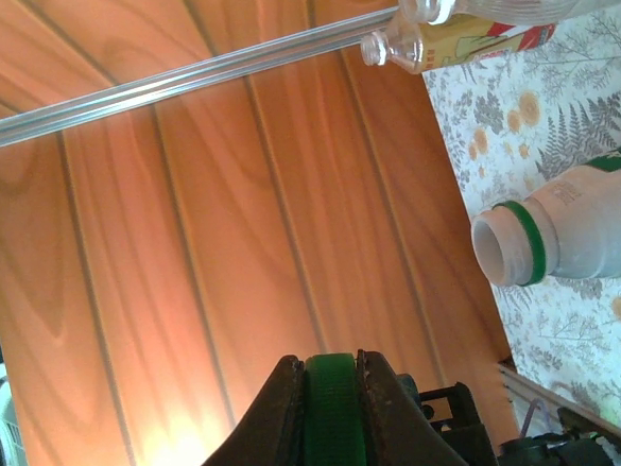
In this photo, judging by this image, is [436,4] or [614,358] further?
[614,358]

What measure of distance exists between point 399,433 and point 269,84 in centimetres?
89.0

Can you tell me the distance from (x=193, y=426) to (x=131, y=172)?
20.70 inches

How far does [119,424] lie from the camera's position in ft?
2.67

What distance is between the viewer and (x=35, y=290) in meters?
0.85

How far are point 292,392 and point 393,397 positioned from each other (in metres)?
0.02

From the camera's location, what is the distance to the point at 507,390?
2.571 ft

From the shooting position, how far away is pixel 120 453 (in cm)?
80.8

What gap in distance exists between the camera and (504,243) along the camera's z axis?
17.6 centimetres

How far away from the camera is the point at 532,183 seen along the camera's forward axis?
0.51 metres

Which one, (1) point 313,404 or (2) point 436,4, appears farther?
(2) point 436,4

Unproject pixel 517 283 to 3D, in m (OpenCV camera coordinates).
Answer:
(0.094, 0.023, 0.185)

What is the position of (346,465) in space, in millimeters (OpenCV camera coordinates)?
(7, 45, 79)

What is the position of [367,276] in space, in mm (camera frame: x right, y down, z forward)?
(114, 87, 821)

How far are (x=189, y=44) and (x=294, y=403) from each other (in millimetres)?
847

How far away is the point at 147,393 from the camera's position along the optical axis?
0.82 metres

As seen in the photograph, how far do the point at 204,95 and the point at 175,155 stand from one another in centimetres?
14.2

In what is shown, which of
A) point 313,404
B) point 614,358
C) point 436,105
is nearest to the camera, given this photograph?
point 313,404

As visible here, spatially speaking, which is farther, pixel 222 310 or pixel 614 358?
pixel 222 310

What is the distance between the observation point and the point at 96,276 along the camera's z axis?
0.85 meters

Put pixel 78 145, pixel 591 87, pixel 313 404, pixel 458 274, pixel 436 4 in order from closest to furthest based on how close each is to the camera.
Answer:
pixel 313 404 → pixel 436 4 → pixel 591 87 → pixel 458 274 → pixel 78 145

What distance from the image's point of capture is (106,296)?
2.762 ft

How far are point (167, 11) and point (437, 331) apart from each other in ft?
2.48
